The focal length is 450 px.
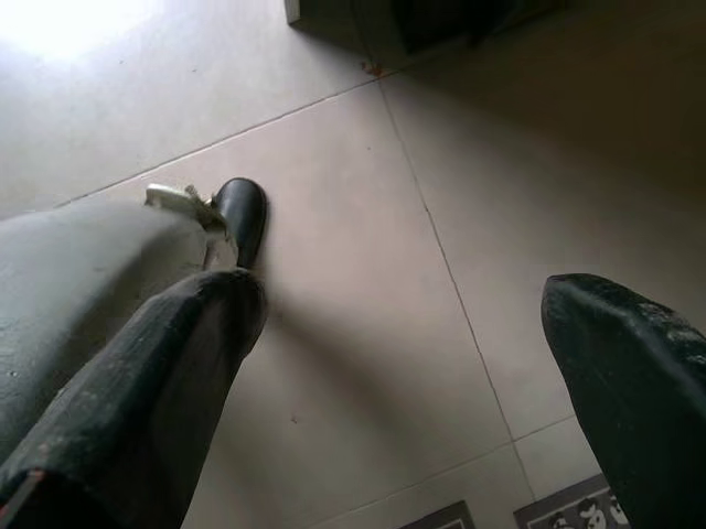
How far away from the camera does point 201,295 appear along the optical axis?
0.076m

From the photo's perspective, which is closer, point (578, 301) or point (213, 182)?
point (578, 301)

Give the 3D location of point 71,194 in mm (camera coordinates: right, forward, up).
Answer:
(-385, 597, 87)

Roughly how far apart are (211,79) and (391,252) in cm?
33.7

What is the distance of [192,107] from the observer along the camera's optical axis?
589 millimetres

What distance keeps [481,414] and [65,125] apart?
725mm

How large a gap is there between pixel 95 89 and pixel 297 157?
0.905 feet

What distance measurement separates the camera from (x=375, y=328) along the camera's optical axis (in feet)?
2.131

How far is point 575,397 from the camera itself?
90mm

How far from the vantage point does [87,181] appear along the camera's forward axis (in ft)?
1.954

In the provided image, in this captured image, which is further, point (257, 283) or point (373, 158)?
point (373, 158)

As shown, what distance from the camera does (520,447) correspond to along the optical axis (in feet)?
2.323

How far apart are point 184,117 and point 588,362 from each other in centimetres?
61.3

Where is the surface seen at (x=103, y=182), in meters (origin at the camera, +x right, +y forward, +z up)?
(-0.342, 0.597, 0.103)

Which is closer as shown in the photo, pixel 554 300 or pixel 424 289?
pixel 554 300

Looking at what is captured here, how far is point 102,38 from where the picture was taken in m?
0.567

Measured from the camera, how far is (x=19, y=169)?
587 millimetres

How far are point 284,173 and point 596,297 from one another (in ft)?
1.844

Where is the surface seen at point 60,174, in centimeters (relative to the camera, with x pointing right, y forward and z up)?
(-39.7, 59.2, 11.3)

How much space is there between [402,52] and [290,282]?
0.350 meters

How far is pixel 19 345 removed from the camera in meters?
0.099
